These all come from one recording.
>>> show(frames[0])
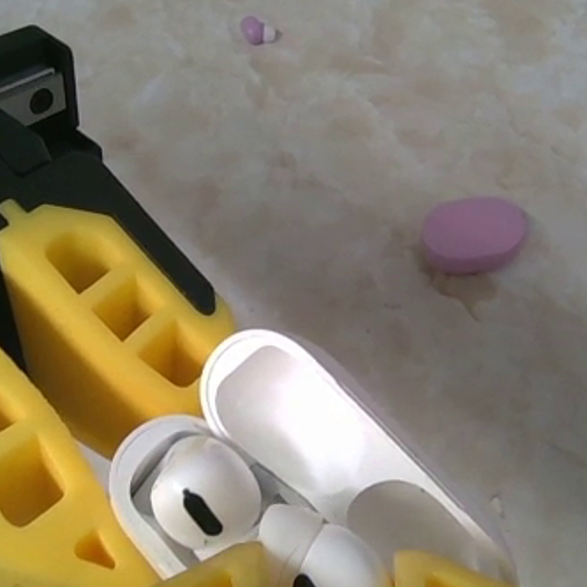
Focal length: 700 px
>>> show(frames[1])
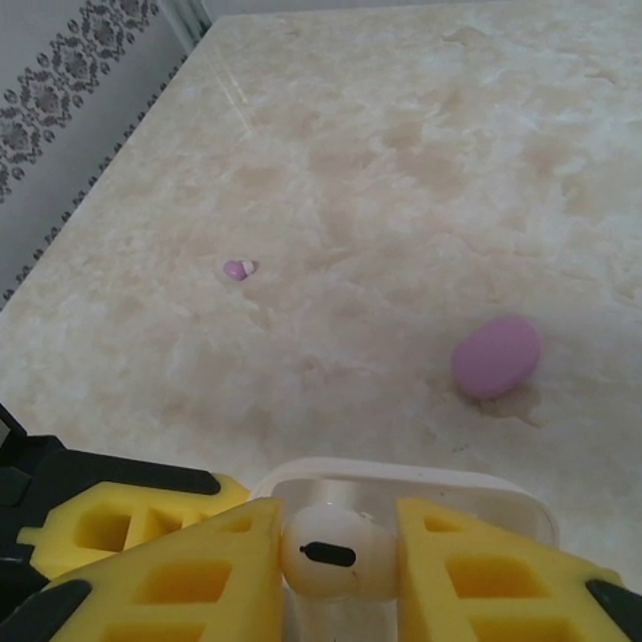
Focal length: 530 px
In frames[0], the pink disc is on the right.
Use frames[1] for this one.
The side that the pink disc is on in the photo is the right.
